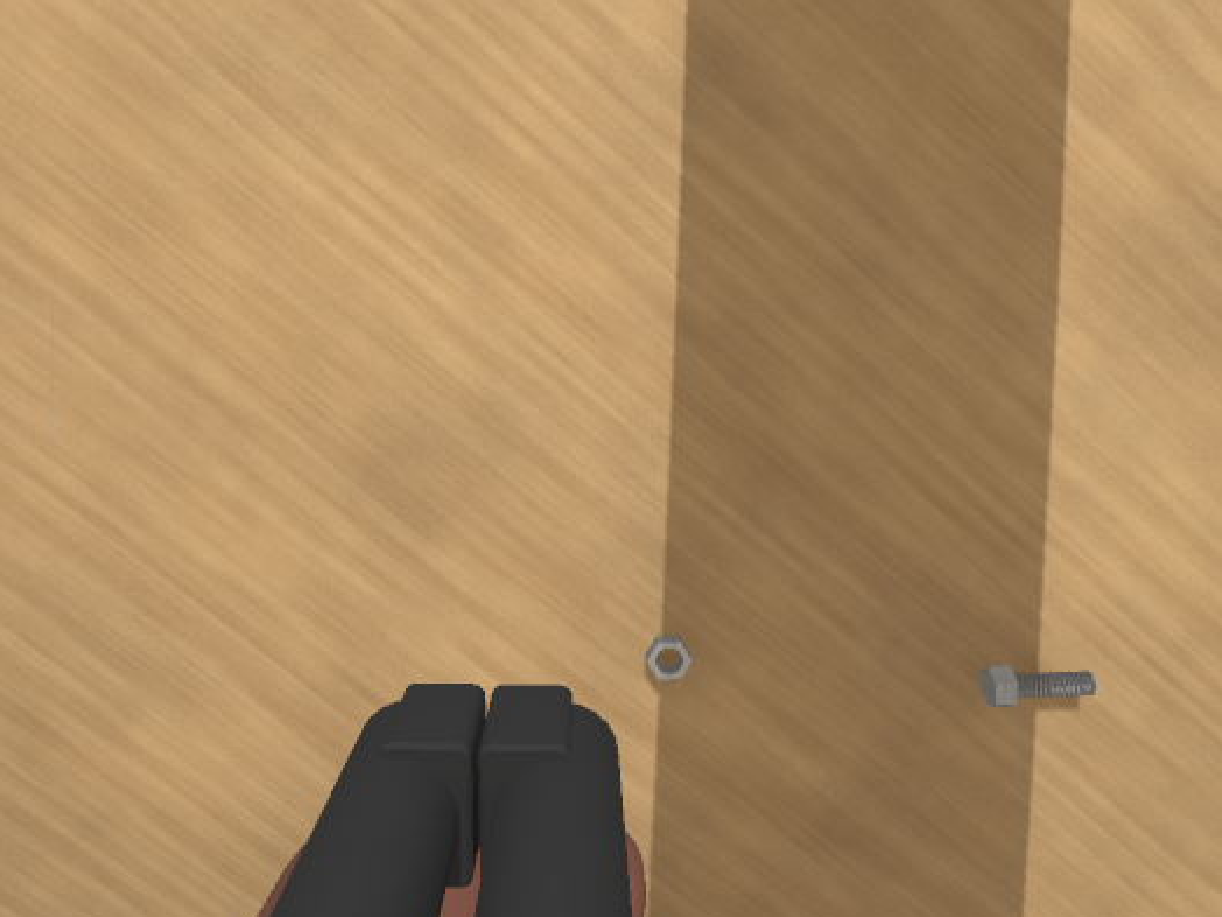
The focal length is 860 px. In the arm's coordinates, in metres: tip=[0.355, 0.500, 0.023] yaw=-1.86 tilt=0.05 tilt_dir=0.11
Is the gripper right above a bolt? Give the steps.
Bolt: pixel (1031, 684)
Spot straight below the gripper: (543, 536)
Error right in the picture ≈ 0.119 m
Error up in the picture ≈ -0.034 m
Picture right, in the arm's axes = (cos(yaw), sin(yaw)) = (cos(-1.86), sin(-1.86)) = (-0.285, -0.958)
Picture up, in the arm's axes = (-sin(yaw), cos(yaw)) = (0.958, -0.285)
Move = error right * picture right + error up * picture up = 0.119 * (-0.285, -0.958) + (-0.034) * (0.958, -0.285) = (-0.066, -0.104) m
Goal = tip + move = (0.355, 0.500) + (-0.066, -0.104) = (0.289, 0.396) m
Distance to move = sqrt((-0.066)^2 + (-0.104)^2) = 0.123 m
Lined up (within 0.02 m)? 0.123 >= 0.02, so no
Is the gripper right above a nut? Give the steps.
Nut: pixel (675, 668)
Spot straight below the gripper: (543, 536)
Error right in the picture ≈ 0.033 m
Error up in the picture ≈ -0.033 m
Picture right, in the arm's axes = (cos(yaw), sin(yaw)) = (cos(-1.86), sin(-1.86)) = (-0.285, -0.958)
Picture up, in the arm's axes = (-sin(yaw), cos(yaw)) = (0.958, -0.285)
Move = error right * picture right + error up * picture up = 0.033 * (-0.285, -0.958) + (-0.033) * (0.958, -0.285) = (-0.041, -0.022) m
Goal = tip + move = (0.355, 0.500) + (-0.041, -0.022) = (0.314, 0.478) m
Distance to move = sqrt((-0.041)^2 + (-0.022)^2) = 0.047 m
Lined up (within 0.02 m)? 0.047 >= 0.02, so no
